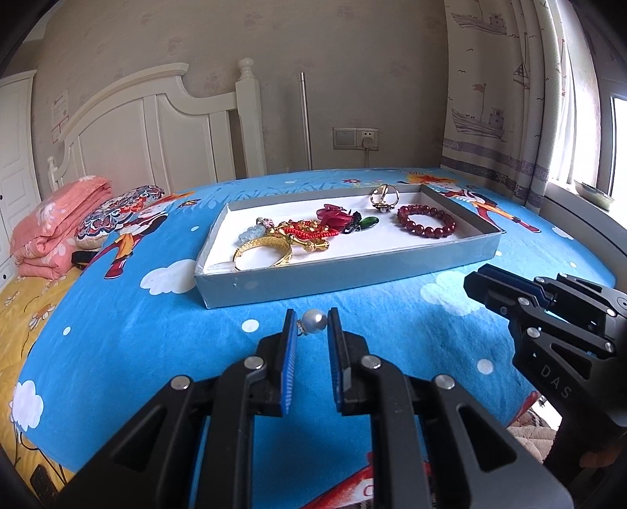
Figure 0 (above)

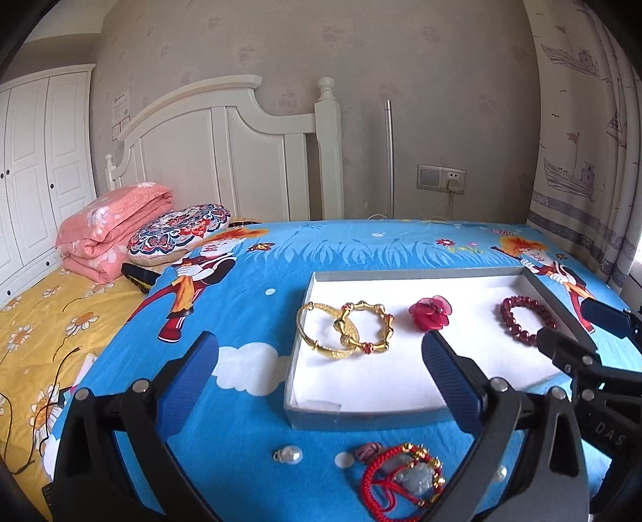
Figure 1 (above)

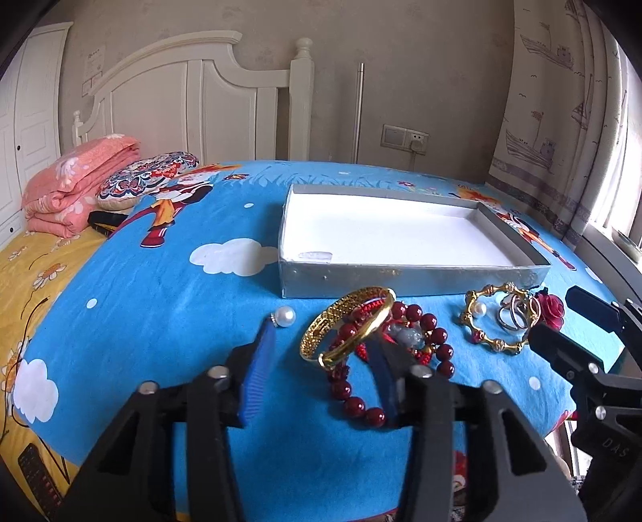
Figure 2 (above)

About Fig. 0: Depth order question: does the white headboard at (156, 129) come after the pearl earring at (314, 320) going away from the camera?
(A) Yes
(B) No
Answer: (A)
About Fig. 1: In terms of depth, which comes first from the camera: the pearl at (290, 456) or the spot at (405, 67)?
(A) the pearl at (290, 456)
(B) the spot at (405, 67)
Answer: (A)
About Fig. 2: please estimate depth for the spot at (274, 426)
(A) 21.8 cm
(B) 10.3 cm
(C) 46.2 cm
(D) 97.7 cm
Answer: (B)
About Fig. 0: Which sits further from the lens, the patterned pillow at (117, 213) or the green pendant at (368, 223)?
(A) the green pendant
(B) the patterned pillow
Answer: (B)
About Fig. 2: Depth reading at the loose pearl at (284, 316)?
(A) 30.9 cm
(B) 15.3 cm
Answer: (B)
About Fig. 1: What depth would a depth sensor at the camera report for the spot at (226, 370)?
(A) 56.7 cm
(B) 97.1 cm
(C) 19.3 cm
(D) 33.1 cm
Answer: (C)
